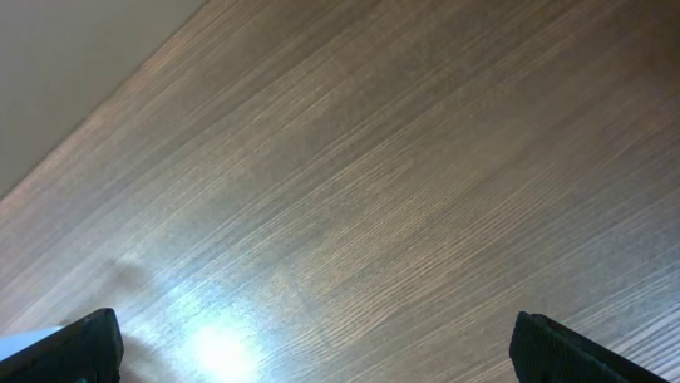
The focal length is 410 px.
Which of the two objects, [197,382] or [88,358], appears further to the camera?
[197,382]

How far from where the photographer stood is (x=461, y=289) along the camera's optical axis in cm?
37.3

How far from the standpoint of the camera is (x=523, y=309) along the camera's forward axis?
1.182 ft

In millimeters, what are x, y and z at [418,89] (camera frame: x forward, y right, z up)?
(390, 75, 97)

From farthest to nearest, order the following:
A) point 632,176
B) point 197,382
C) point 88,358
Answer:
1. point 197,382
2. point 632,176
3. point 88,358

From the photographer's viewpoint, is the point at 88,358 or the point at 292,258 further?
the point at 292,258

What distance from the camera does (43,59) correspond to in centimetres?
38.1

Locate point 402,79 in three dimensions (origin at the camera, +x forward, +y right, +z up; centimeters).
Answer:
(39.4, 6.0, 10.8)

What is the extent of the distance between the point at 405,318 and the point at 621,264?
18.6 cm

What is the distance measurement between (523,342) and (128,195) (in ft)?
1.523

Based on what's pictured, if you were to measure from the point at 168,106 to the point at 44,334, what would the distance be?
1.005 feet

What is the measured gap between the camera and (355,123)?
402mm

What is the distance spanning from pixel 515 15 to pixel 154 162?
40.0cm

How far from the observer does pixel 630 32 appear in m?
0.351

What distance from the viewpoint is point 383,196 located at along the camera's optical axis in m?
0.393

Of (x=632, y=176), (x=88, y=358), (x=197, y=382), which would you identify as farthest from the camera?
(x=197, y=382)

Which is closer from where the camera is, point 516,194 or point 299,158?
point 516,194

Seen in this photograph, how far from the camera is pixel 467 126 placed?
1.240 ft

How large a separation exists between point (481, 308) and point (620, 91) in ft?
0.728

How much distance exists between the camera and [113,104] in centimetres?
47.0

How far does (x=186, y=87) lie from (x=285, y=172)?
0.156m

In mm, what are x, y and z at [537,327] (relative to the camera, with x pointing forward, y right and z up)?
(89, 42, -29)

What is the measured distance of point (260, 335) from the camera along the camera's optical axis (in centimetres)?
41.4
